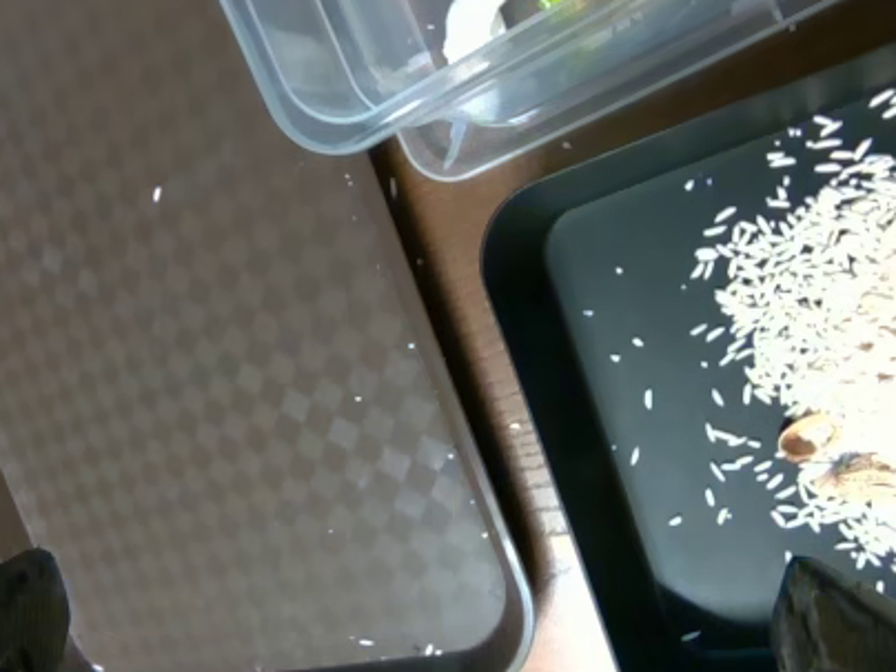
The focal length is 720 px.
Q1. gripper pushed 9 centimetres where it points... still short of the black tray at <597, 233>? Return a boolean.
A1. true

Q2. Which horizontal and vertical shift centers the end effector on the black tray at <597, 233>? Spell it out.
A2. six centimetres to the right; one centimetre up

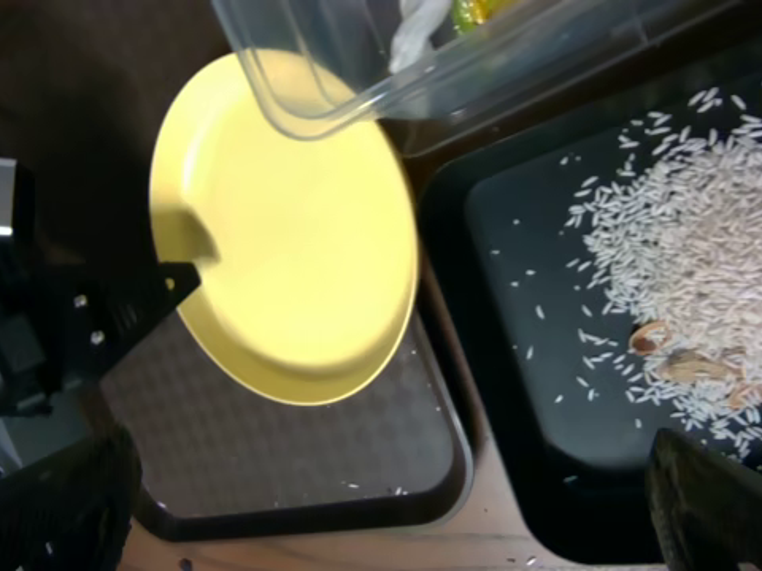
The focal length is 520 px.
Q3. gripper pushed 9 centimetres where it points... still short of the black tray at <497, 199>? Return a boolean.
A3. true

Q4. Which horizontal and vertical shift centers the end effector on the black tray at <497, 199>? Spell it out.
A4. five centimetres to the right; one centimetre up

